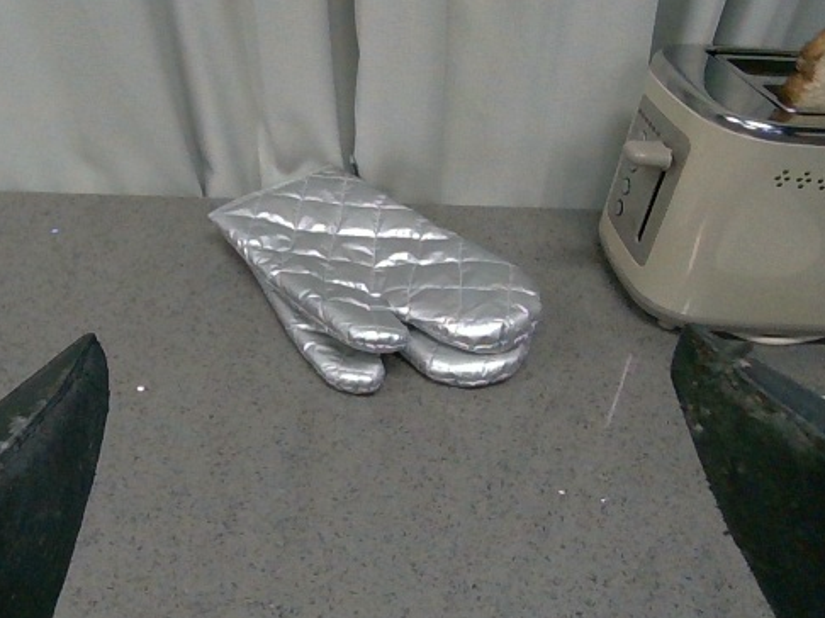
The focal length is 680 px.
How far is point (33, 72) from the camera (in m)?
0.626
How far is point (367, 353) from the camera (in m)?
0.474
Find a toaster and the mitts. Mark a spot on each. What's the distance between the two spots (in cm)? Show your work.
Toaster: pixel (734, 207), depth ~ 45.7 cm
Mitts: pixel (377, 275), depth ~ 54.0 cm
Offset in the image plane ~ 24.1 cm
Depth offset = 54.0 - 45.7 = 8.3 cm
Distance = sqrt(offset in the image plane**2 + depth offset**2) = sqrt(24.1**2 + 8.3**2) = 25.5 cm
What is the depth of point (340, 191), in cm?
63.0
